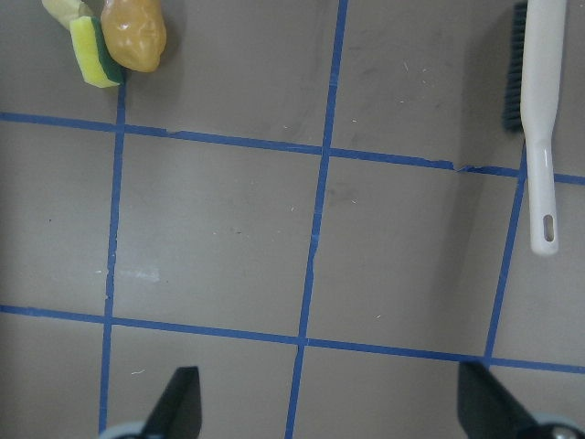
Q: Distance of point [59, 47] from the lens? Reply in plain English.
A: Approximately 48.7 cm.
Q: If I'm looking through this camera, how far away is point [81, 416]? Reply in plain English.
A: About 55.3 cm.
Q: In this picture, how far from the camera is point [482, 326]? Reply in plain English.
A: The depth is 53.2 cm.
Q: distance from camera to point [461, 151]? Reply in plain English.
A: Close to 50.1 cm.
